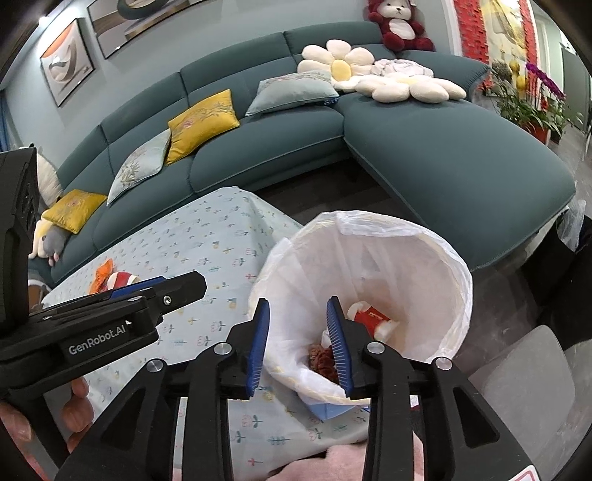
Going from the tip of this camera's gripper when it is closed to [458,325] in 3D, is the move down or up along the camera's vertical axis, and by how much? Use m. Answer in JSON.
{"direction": "down", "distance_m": 0.041}

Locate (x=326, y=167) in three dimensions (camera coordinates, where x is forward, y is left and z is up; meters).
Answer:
(1.263, -0.166, 0.473)

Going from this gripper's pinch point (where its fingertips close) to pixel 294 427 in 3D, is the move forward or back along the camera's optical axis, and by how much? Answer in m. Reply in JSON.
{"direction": "forward", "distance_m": 0.061}

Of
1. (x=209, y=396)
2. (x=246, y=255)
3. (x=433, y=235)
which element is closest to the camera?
(x=209, y=396)

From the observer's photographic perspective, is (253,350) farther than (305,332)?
No

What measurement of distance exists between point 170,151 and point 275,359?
1.184 m

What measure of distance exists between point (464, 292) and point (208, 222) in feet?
1.513

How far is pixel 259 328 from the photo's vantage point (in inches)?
3.80

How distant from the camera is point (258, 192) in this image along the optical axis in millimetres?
1244

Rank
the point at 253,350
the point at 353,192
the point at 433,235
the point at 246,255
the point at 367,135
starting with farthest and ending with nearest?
1. the point at 353,192
2. the point at 367,135
3. the point at 246,255
4. the point at 433,235
5. the point at 253,350

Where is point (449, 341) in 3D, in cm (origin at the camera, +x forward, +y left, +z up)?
(17.8, -15.0, -9.1)

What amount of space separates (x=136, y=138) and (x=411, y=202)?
1.610 metres

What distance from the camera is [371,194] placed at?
3.408ft

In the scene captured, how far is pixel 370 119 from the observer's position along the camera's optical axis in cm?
69.6

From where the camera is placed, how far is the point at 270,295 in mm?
284

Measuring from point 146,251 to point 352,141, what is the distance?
30.33 inches

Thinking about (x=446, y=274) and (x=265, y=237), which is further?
(x=265, y=237)

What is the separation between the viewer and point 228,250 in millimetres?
380

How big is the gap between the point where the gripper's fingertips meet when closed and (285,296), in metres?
0.193

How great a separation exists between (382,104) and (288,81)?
45.8 cm

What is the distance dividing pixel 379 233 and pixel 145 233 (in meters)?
0.572

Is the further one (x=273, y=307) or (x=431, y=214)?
(x=431, y=214)

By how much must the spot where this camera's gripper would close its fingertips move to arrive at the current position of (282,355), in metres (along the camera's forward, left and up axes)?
(0.094, 0.017, -0.076)

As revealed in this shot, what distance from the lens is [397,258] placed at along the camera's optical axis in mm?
316

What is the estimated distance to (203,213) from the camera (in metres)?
0.490

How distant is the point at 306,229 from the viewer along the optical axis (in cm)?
32.0

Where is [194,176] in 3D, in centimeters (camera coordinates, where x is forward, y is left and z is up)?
(86.6, 43.4, 30.6)
